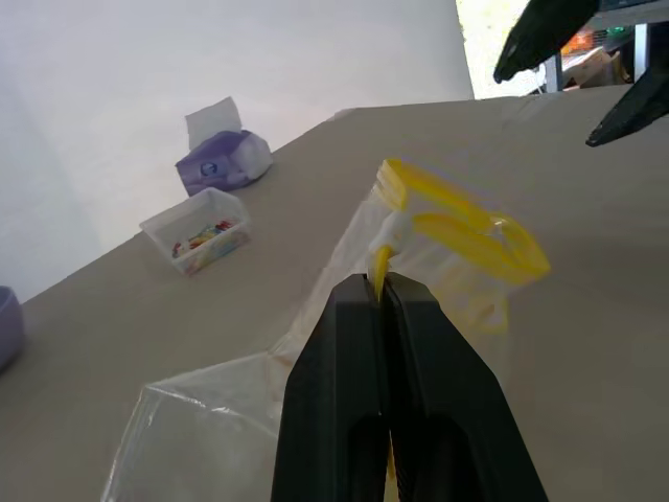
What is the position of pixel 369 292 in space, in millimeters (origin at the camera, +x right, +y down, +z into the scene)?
(7, 8, 85)

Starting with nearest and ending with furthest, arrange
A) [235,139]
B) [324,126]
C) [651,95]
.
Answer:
[651,95], [235,139], [324,126]

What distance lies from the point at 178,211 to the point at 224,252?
0.328 feet

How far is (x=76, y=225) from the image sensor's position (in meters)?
0.712

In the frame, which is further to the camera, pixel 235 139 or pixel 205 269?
pixel 235 139

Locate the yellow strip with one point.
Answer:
(460, 226)

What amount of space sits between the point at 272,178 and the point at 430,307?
0.551 m

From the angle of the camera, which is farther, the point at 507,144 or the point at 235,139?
the point at 235,139

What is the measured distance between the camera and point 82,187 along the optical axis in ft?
2.323

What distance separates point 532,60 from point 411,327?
0.550 ft

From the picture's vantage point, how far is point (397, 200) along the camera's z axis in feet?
0.368

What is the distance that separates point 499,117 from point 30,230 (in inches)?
29.13

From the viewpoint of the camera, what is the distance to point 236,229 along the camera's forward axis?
43.8 cm

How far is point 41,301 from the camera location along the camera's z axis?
1.604ft

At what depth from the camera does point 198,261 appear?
16.68 inches

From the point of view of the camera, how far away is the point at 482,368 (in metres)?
0.066

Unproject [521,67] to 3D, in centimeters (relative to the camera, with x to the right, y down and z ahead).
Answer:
(8.4, -8.3, 18.3)

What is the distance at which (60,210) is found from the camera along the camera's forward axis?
693 millimetres
